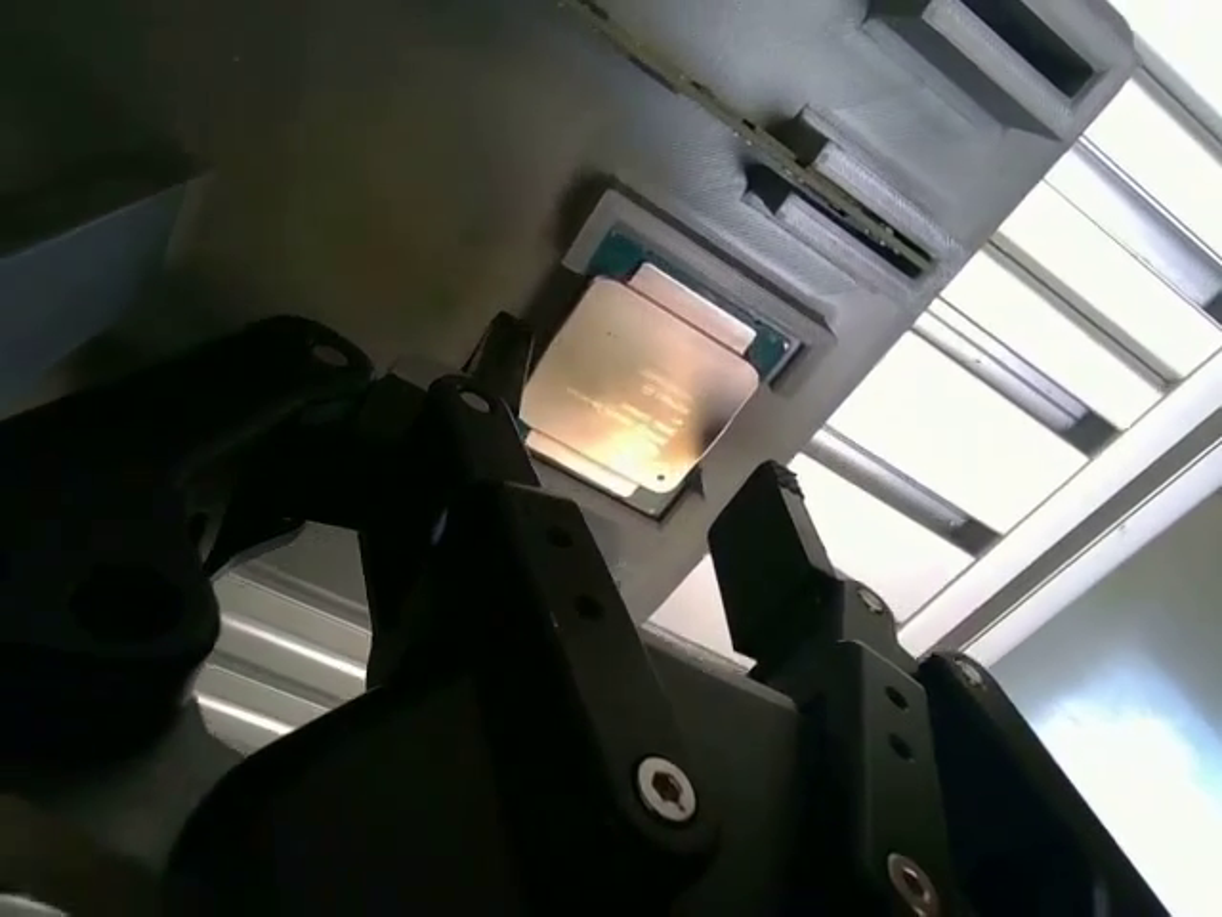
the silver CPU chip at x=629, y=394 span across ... 42 millimetres.
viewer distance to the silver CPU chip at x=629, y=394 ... 160 millimetres.
